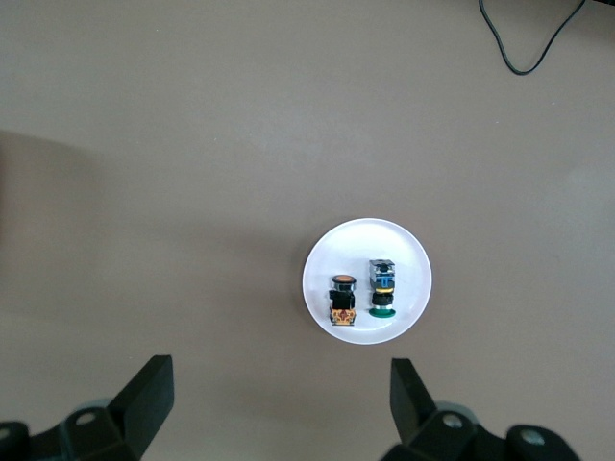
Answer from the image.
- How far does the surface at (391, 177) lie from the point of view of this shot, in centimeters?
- It's about 52.9 centimeters away.
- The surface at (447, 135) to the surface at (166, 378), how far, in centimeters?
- ~49.4 centimeters
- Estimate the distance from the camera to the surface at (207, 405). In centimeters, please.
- That's 56.8 centimeters.
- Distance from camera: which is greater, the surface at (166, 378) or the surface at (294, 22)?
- The surface at (294, 22), it's more distant.
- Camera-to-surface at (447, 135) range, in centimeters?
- The surface at (447, 135) sits about 52.4 centimeters away.
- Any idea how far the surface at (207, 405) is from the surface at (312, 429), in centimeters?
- I'd say 16.8 centimeters.
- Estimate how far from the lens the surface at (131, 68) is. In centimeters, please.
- Roughly 50.3 centimeters from the viewpoint.
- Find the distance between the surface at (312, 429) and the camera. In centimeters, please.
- The depth is 57.7 centimeters.
